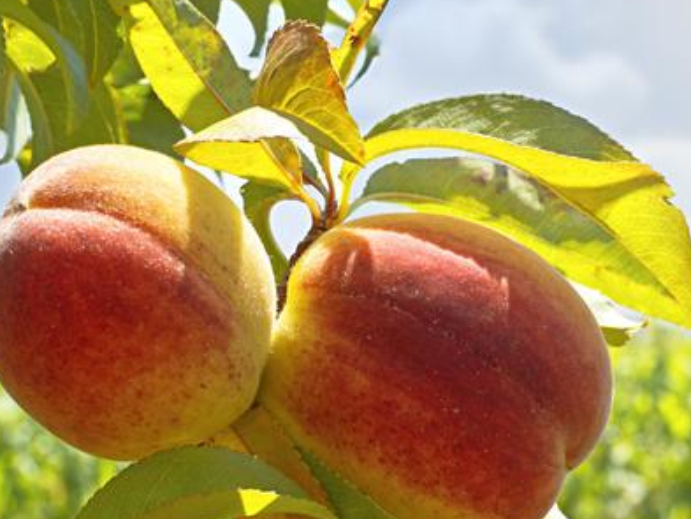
Am I right that the peach at pixel (440, 373) is wider than 3 centimetres? Yes or no?

yes

i need the depth for the peach at pixel (440, 373)
[centimetres]

45.9 centimetres

